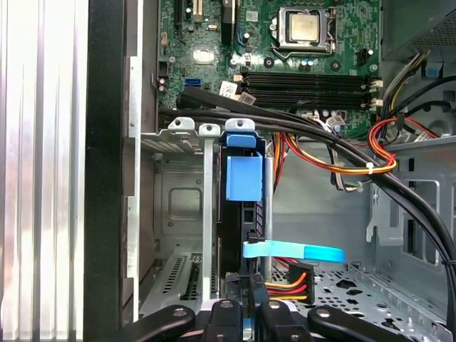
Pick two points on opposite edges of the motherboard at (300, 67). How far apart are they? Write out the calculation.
True span ≈ 24.5 cm
Edge pixels: (158, 66), (378, 68)
Span in pixels = √((378 − 158)² + (68 − 66)²) = 220 px
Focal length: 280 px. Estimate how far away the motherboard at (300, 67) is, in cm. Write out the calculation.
Distance from the camera = focal length × true span / span in pixels = 280 × 24.5 / 220 = 31.2 cm
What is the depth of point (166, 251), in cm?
31.6
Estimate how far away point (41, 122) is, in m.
0.31
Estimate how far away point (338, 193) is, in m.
0.33
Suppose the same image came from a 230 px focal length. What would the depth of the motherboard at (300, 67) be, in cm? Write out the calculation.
Distance from the camera = focal length × true span / span in pixels = 230 × 24.5 / 220 = 25.6 cm
